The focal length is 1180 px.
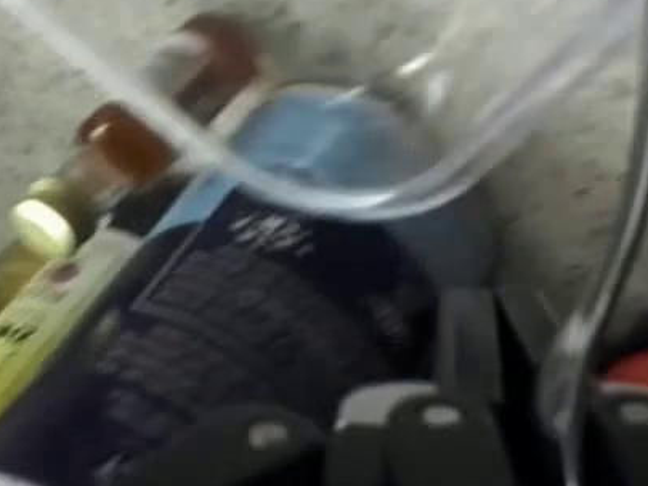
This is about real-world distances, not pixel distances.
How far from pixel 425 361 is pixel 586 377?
0.150m

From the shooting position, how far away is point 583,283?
31.7 centimetres

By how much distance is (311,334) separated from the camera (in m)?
0.268

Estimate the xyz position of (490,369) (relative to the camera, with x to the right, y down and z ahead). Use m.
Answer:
(0.021, 0.016, 0.148)

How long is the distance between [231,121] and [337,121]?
0.114ft

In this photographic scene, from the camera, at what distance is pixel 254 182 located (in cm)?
29.2

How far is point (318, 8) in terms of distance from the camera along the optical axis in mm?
298

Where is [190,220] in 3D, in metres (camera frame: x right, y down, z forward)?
(-0.033, -0.006, 0.289)

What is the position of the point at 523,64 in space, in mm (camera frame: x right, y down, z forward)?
(46, -42, 278)

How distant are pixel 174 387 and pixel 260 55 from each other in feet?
0.353

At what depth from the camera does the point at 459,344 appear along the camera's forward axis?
0.504ft

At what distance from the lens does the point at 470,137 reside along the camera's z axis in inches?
11.87

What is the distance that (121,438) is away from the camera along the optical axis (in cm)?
24.1

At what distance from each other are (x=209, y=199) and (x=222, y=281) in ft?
0.100

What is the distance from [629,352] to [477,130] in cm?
7.0

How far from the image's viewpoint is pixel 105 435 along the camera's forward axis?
0.242 metres

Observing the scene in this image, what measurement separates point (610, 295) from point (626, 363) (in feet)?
0.476

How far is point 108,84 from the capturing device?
0.361 meters
